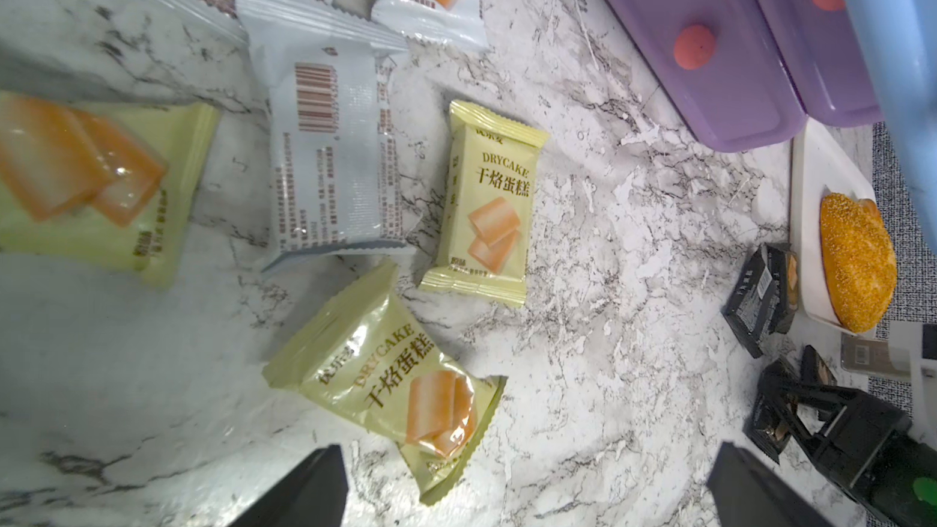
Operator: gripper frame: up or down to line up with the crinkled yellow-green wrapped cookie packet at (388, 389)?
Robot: Down.
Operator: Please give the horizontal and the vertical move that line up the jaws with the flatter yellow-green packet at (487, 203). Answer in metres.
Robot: 0.016m left, 0.019m up.
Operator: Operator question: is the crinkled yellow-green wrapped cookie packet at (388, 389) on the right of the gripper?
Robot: No.
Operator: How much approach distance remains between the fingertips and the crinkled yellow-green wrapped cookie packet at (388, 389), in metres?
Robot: Roughly 0.045m.
